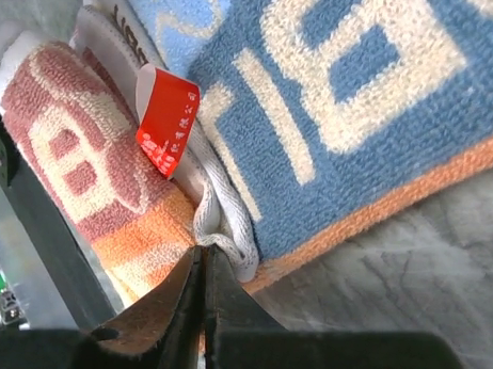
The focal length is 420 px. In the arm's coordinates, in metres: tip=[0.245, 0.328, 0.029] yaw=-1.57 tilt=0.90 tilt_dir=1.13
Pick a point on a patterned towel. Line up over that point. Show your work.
Patterned towel: at (367, 78)
Where the gripper would land: (212, 253)
Offset right in the picture ≈ 0.045 m
Offset up in the picture ≈ 0.069 m
Picture right, in the arm's axes = (cos(yaw), sin(yaw)) = (cos(-1.57), sin(-1.57)) = (0.001, -1.000)
Picture up, in the arm's axes = (-sin(yaw), cos(yaw)) = (1.000, 0.001)
Move = offset right × picture right + offset up × picture up = 0.045 × (0.001, -1.000) + 0.069 × (1.000, 0.001) = (0.069, -0.045) m
New position = tip + move = (0.245, 0.328) + (0.069, -0.045) = (0.314, 0.283) m
Distance to move = √(0.069² + (-0.045)²) = 0.082 m
Lined up before moving (within 0.02 m)? 0.082 ≥ 0.02, so no
